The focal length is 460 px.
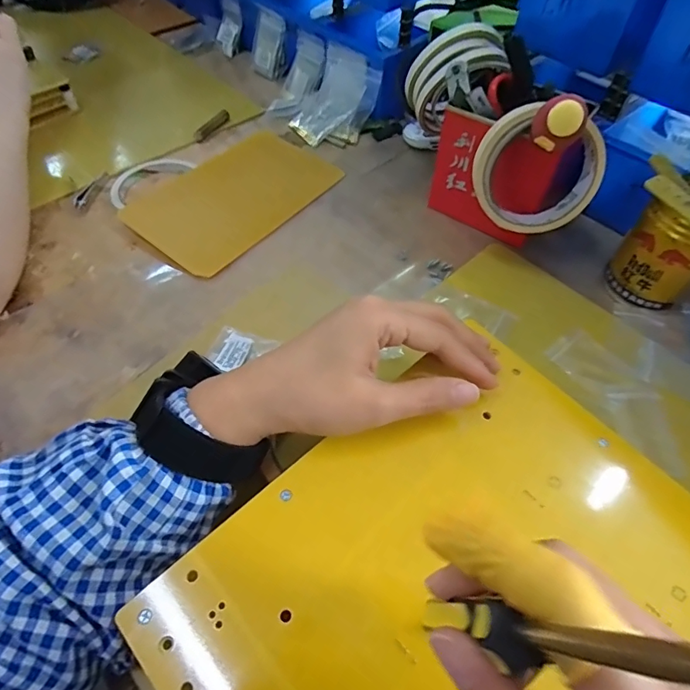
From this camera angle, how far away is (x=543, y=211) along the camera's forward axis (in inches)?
14.98

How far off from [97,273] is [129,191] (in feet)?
0.377

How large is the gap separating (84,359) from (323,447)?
0.711 ft

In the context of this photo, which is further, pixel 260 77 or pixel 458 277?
pixel 260 77

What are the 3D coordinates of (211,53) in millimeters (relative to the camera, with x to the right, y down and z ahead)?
(-191, -418, 659)

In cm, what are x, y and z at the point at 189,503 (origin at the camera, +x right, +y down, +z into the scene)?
(-7.5, 7.6, 22.1)

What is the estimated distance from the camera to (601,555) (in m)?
0.221

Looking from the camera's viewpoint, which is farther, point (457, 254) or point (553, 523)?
point (457, 254)

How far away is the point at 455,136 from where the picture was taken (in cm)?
38.9

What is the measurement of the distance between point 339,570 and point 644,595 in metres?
0.143

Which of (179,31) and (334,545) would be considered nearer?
(334,545)

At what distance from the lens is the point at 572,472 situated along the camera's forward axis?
0.246m

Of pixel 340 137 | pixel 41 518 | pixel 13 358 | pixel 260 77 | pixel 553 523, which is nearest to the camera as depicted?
pixel 41 518

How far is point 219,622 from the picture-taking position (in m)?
0.199

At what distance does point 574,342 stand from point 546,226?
0.094 meters

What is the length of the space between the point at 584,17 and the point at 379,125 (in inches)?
9.20

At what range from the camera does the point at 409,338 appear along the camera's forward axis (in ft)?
0.781

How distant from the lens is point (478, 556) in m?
0.125

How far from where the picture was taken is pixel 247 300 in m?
0.385

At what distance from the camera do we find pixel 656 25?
1.109 ft

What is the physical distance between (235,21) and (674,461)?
715 millimetres

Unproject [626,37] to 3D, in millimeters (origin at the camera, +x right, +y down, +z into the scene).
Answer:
(219, -239, 358)

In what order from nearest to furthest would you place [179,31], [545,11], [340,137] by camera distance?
[545,11]
[340,137]
[179,31]
